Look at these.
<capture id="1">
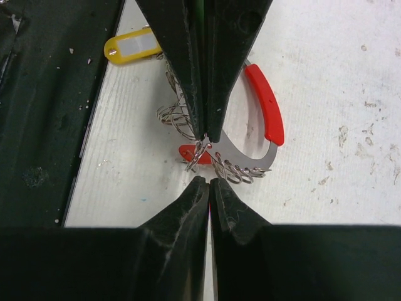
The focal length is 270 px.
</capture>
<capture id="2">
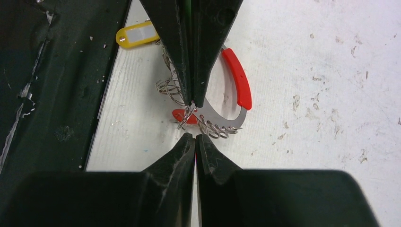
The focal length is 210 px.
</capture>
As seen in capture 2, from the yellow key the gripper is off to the right.
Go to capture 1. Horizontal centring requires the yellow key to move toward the right.
